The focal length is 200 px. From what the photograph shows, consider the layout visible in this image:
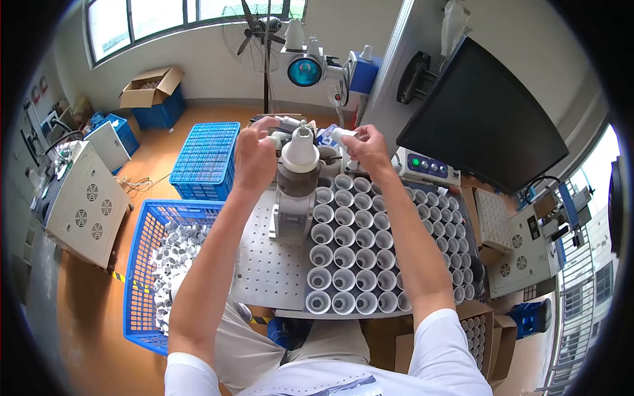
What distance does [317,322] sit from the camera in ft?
2.062

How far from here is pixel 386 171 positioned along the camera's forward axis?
34.7 centimetres

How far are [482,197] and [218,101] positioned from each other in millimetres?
3016

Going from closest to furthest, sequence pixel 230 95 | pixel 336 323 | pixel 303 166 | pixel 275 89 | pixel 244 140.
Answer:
pixel 244 140
pixel 303 166
pixel 336 323
pixel 275 89
pixel 230 95

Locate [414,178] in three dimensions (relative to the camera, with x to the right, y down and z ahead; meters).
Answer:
(0.386, -0.111, 0.729)

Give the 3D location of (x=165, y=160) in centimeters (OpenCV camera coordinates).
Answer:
(-150.8, -46.5, 158.3)

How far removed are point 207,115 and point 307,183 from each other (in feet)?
7.993

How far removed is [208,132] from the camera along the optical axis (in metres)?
1.337

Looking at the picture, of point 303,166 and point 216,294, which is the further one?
point 303,166

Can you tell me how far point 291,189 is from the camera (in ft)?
1.202

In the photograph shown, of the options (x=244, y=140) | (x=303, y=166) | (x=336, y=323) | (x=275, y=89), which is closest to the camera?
(x=244, y=140)

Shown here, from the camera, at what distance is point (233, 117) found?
2168 mm

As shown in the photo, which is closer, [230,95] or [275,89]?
[275,89]

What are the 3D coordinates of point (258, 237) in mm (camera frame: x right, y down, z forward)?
(-153, 81, 520)

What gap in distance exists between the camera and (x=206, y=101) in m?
2.015

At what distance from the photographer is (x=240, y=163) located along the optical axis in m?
0.240

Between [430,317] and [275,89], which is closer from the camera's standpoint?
[430,317]

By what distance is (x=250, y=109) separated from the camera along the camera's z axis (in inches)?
81.57

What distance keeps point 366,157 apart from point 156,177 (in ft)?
6.420

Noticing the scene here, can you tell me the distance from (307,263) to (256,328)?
37.24 inches

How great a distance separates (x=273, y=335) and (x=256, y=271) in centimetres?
50.0

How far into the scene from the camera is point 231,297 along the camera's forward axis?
43.2 centimetres

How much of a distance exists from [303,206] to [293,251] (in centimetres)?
15.7
